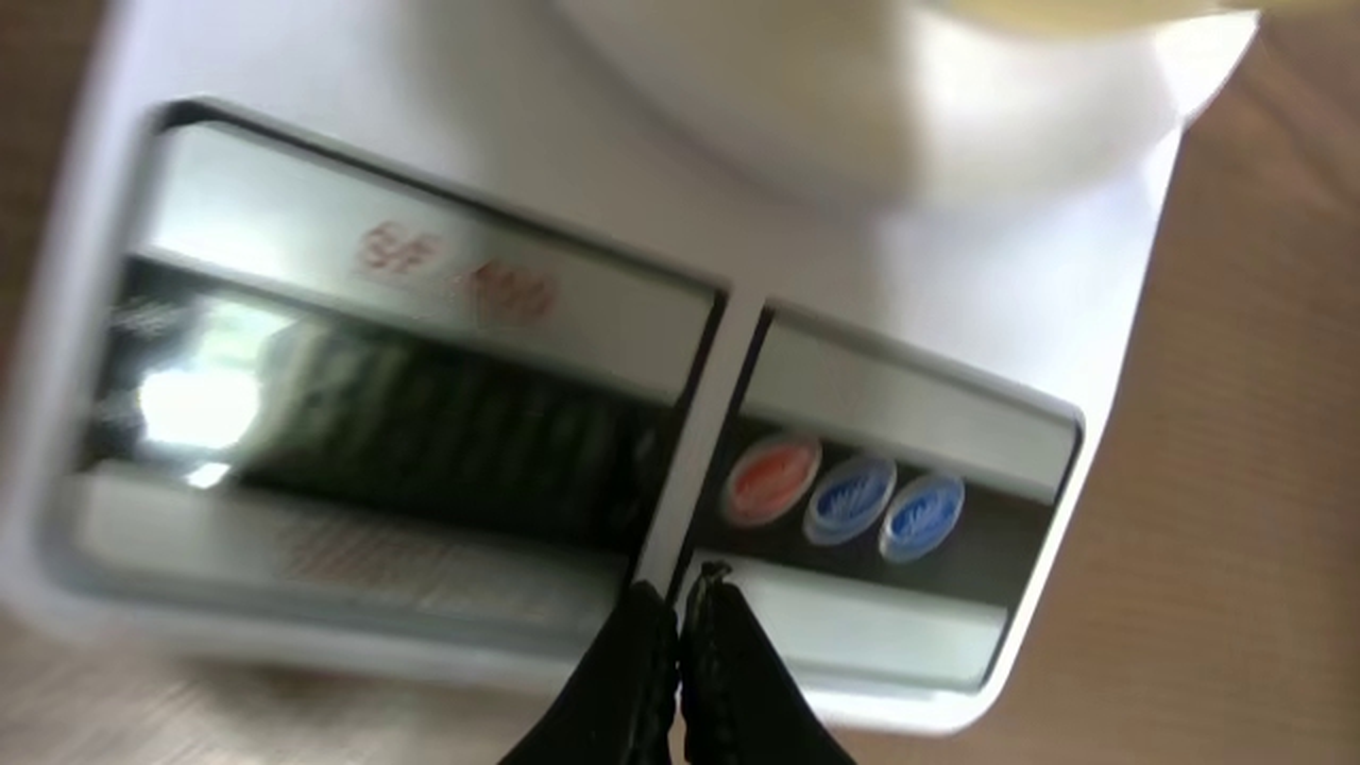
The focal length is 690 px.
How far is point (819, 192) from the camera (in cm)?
9.3
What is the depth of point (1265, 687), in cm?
18.0
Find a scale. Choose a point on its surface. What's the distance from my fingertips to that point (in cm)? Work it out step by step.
Where the fingertips would meet: pixel (679, 627), depth ≈ 9.5 cm
Scale: pixel (417, 404), depth ≈ 8.3 cm
Ahead = object depth − fingertip depth = 8.3 − 9.5 = -1.2 cm
Right of the fingertips ≈ -3.1 cm
Down from the fingertips ≈ -3.1 cm
Straight-line distance = √(ahead² + right² + down²) = √((-1.2)² + (-3.1)² + (-3.1)²) = 4.5 cm
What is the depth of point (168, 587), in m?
0.08
